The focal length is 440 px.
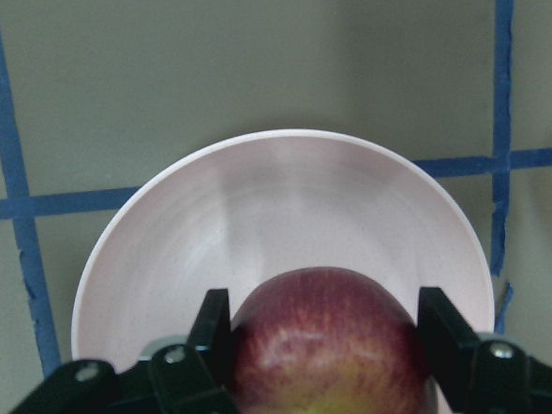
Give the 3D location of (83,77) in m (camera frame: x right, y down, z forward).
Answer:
(-0.087, -0.059, 0.202)

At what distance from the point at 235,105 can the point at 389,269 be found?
114 mm

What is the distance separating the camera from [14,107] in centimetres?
20.2

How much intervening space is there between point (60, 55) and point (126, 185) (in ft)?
0.211

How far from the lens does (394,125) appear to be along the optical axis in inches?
8.60

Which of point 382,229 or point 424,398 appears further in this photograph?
point 382,229

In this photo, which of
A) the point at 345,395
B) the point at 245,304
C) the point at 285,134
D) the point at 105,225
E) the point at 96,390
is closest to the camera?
the point at 96,390

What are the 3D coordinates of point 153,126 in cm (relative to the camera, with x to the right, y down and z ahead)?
(-5.8, -3.8, 20.9)

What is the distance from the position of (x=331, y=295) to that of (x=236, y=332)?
33 mm

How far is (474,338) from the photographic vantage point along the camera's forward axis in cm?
11.4

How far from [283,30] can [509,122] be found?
0.125 metres

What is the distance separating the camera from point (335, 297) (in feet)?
0.471

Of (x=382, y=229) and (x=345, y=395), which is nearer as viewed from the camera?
(x=345, y=395)

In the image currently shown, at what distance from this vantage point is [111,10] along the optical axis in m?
0.198

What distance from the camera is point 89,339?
0.205 metres

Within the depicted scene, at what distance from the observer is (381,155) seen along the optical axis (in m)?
0.191

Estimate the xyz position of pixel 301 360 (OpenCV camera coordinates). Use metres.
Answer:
(0.007, 0.045, 0.129)

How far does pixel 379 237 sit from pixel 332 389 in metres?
0.109

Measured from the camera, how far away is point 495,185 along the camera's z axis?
22.9 centimetres

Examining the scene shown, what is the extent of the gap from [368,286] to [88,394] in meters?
0.093

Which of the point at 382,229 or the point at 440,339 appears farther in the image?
the point at 382,229

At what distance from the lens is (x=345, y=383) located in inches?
4.96

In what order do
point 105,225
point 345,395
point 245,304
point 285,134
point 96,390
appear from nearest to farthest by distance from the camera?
point 96,390
point 345,395
point 245,304
point 285,134
point 105,225
